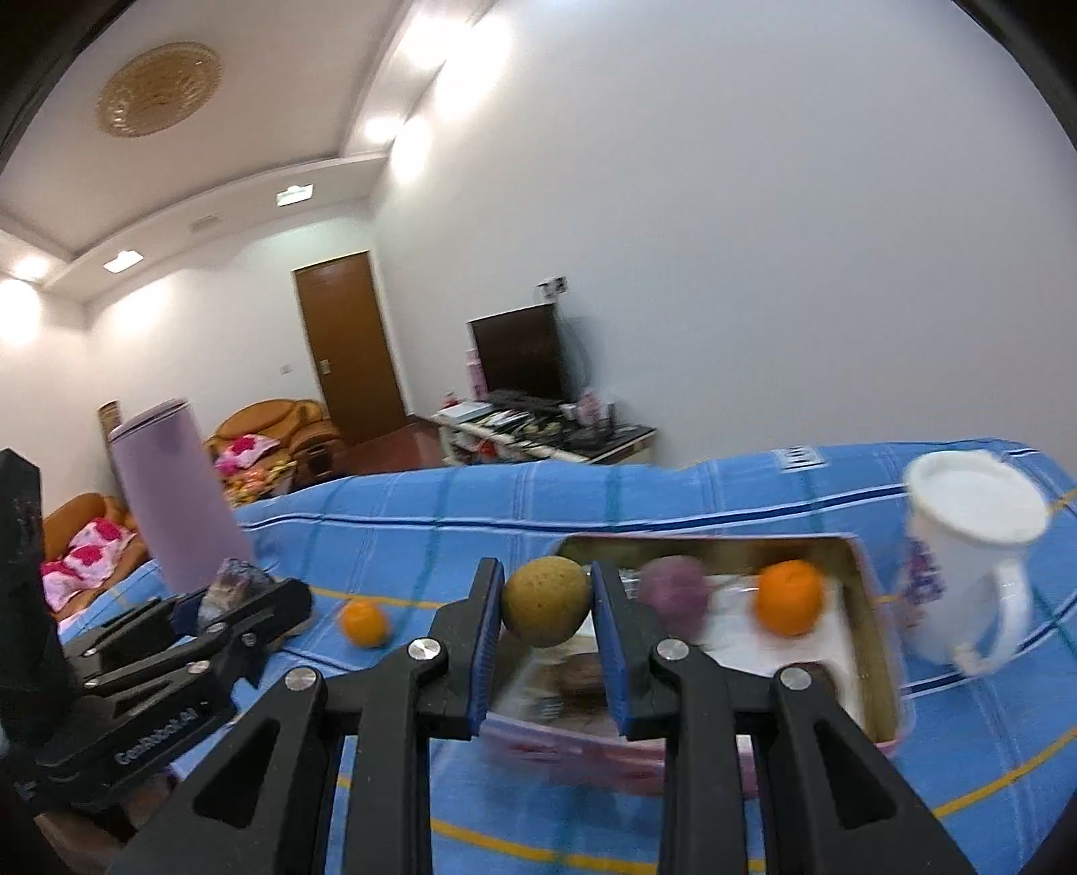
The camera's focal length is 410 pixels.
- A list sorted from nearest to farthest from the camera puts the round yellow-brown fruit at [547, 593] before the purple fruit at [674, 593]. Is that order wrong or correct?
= correct
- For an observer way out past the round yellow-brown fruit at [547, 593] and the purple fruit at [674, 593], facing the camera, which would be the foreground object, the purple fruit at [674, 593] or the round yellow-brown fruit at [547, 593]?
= the purple fruit
